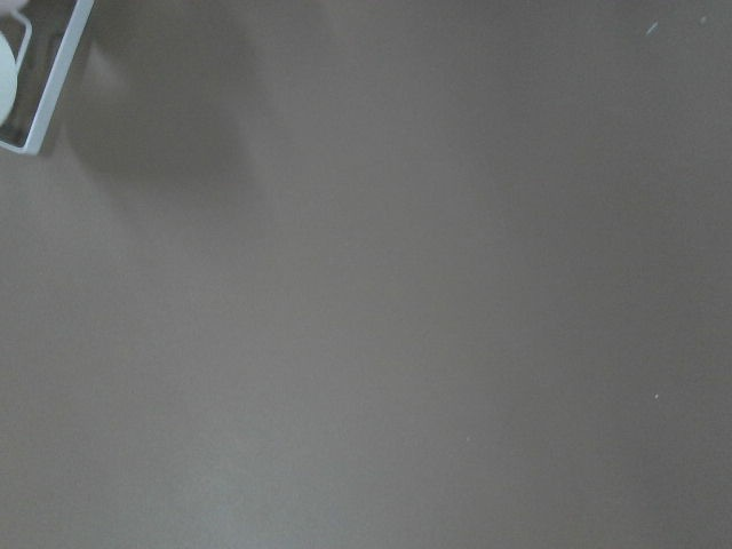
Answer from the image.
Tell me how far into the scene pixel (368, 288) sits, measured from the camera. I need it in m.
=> Approx. 0.363 m.
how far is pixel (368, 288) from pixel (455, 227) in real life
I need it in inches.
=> Approx. 2.8 in.
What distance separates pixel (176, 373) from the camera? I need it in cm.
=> Approx. 37.6 cm.
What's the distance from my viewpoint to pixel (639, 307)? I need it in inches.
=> Approx. 14.1 in.
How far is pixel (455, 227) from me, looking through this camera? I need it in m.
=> Approx. 0.356 m.
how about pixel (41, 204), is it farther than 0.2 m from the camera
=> Yes.
